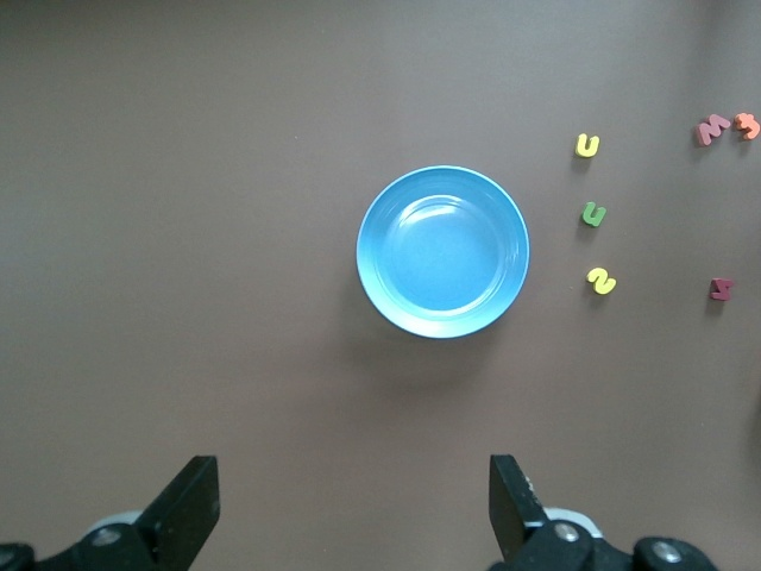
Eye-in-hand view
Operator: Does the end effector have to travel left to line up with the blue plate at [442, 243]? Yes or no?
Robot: no
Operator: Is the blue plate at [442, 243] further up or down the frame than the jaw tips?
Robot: up
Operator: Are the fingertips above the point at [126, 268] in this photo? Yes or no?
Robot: no
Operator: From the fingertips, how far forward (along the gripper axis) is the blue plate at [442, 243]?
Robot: 38.9 centimetres
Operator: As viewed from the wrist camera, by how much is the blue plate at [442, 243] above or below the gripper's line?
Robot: 8.4 centimetres up
